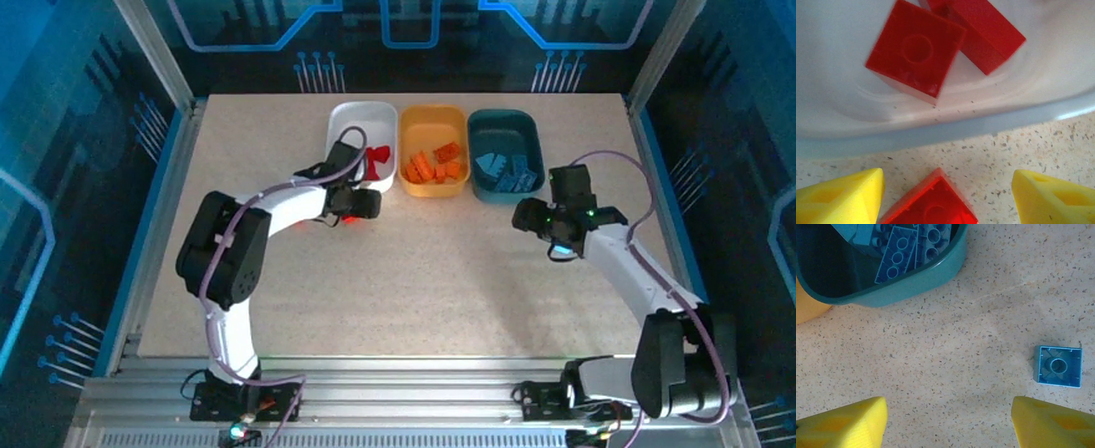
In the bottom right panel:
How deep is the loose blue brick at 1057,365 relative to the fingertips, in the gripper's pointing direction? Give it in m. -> 0.06 metres
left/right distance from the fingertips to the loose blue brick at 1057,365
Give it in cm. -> 9 centimetres right
